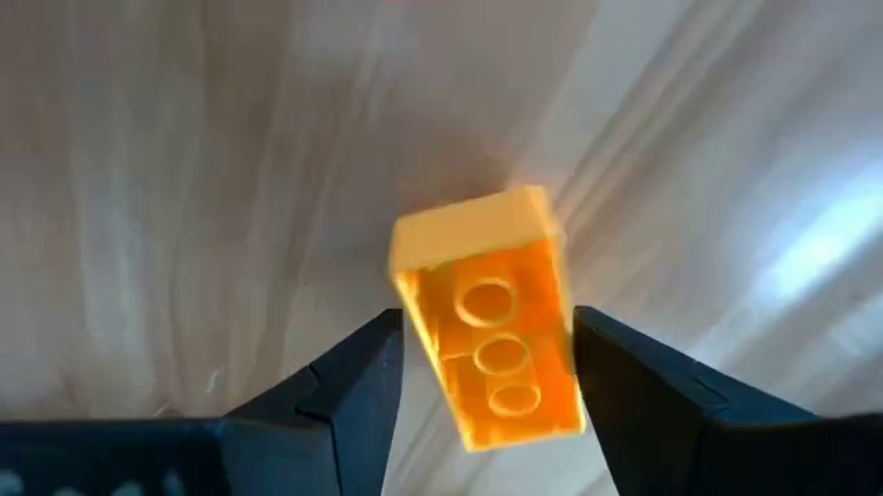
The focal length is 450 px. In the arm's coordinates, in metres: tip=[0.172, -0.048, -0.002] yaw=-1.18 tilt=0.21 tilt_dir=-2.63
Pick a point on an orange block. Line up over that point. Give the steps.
Orange block: at (491, 338)
Going straight down, the gripper lands at: (490, 325)
Offset right in the picture: about -0.001 m
Offset up in the picture: about 0.007 m, after correcting for the viewing angle (in raw pixels, the point is below the landing spot)
Picture right, in the arm's axes = (cos(yaw), sin(yaw)) = (cos(-1.18), sin(-1.18)) = (0.381, -0.925)
Picture up, in the arm's axes = (-sin(yaw), cos(yaw)) = (0.925, 0.381)
Move = offset right * picture right + offset up * picture up = -0.001 * (0.381, -0.925) + 0.007 * (0.925, 0.381) = (0.006, 0.004) m
Target = tip + move = (0.172, -0.048) + (0.006, 0.004) = (0.178, -0.044) m
Distance to move = sqrt(0.006^2 + 0.004^2) = 0.007 m
Already lined up (within 0.02 m)? 0.007 < 0.02, so yes
